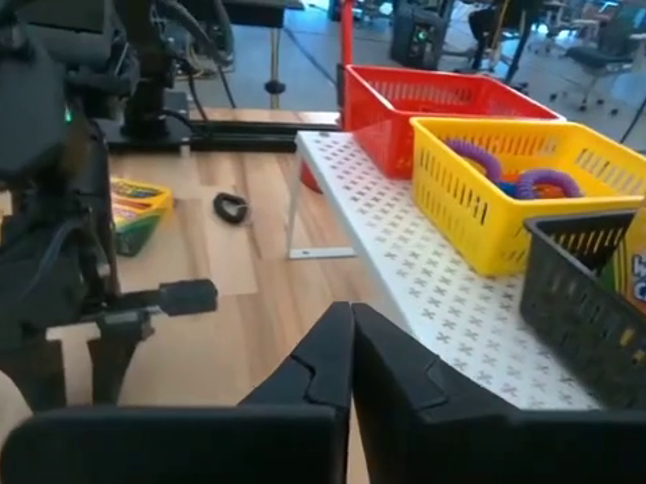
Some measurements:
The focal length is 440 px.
How far from the camera would you say the spot at (94, 47) is? Round it.
As far as I can tell, the spot at (94, 47) is 26 centimetres from the camera.

How far from the camera would you say the spot at (626, 401) is? Round it.
As far as I can tell, the spot at (626, 401) is 17 centimetres from the camera.

How far from the camera would you say the spot at (630, 74) is? Round it.
As far as I can tell, the spot at (630, 74) is 441 centimetres from the camera.

How far from the camera would you say the spot at (307, 371) is? Round it.
As far as I can tell, the spot at (307, 371) is 7 centimetres from the camera.

How far from the camera would you say the spot at (85, 73) is? Round it.
As far as I can tell, the spot at (85, 73) is 25 centimetres from the camera.

How far from the camera would you say the spot at (384, 50) is? Round it.
As far as I can tell, the spot at (384, 50) is 441 centimetres from the camera.

Depth of the spot at (314, 27) from the viewer? Round it.
In camera coordinates, the spot at (314, 27) has a depth of 487 centimetres.

Please determine how far apart the spot at (85, 73) and the spot at (314, 27) are. Round it.
The spot at (314, 27) lies at a distance from the spot at (85, 73) of about 516 centimetres.

